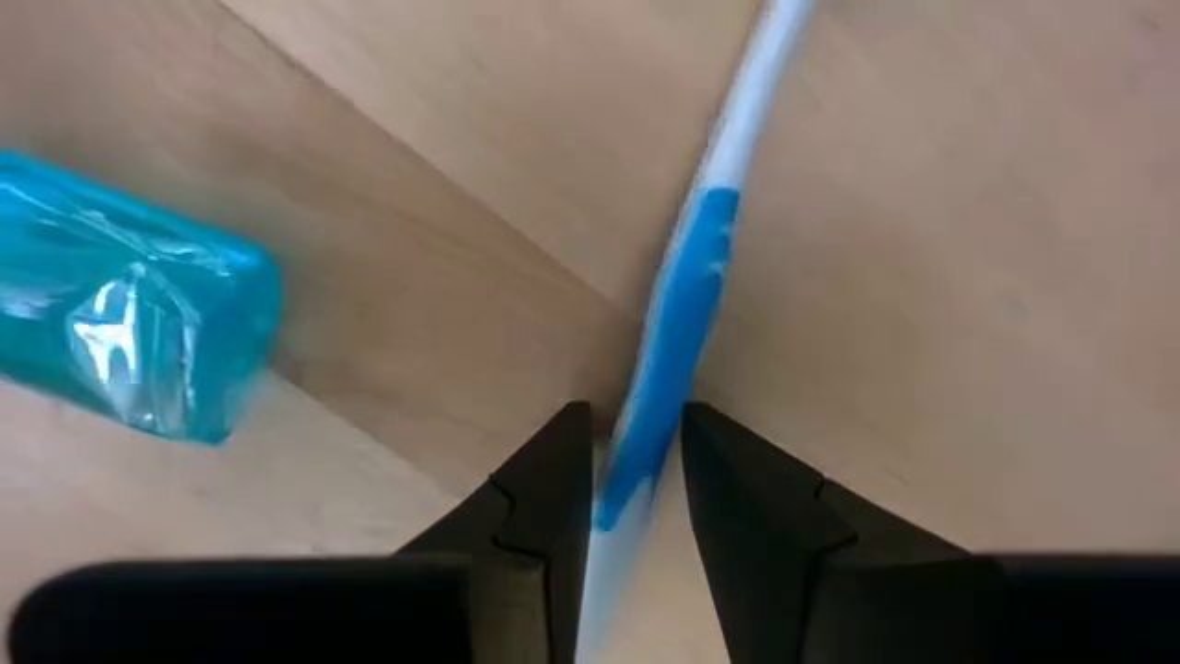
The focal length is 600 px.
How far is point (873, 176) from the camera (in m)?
0.094
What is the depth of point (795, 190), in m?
0.095
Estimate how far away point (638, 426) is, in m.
0.102
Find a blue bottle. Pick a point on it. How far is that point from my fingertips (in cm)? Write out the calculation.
Where the fingertips would meet: pixel (645, 429), depth ~ 10.9 cm
Blue bottle: pixel (141, 294), depth ~ 8.8 cm
Ahead = object depth - fingertip depth = 8.8 - 10.9 = -2.1 cm
Right of the fingertips ~ -7.7 cm
Down from the fingertips ~ -2.3 cm
Distance = sqrt(ahead**2 + right**2 + down**2) = sqrt((-2.1)**2 + (-7.7)**2 + (-2.3)**2) = 8.3 cm
